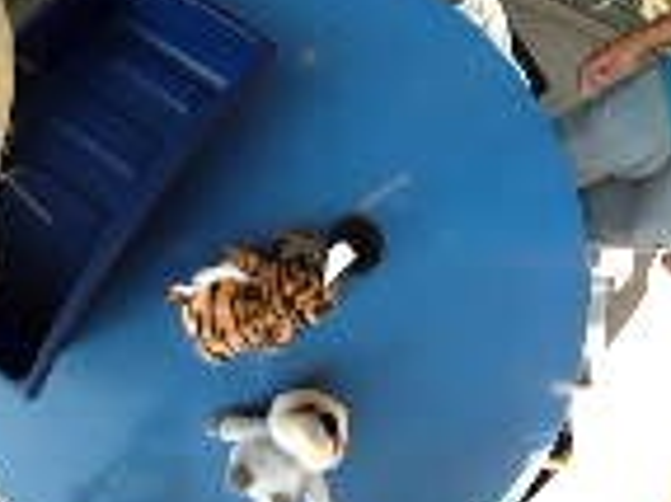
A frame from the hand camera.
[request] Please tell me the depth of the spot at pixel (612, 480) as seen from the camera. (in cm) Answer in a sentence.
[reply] The distance from the camera to the spot at pixel (612, 480) is 187.6 centimeters.
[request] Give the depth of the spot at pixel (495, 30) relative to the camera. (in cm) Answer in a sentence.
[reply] In this image, the depth of the spot at pixel (495, 30) is roughly 91.7 centimeters.
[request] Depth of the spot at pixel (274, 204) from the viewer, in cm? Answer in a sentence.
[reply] Looking through the camera, the spot at pixel (274, 204) is about 40.9 centimeters away.
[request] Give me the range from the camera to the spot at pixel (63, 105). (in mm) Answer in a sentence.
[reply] The camera sees the spot at pixel (63, 105) at a depth of 329 millimeters.
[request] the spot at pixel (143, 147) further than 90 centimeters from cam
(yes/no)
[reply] No
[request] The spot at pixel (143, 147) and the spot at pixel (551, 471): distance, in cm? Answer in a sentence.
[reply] The spot at pixel (143, 147) and the spot at pixel (551, 471) sit about 172.9 centimeters from each other.
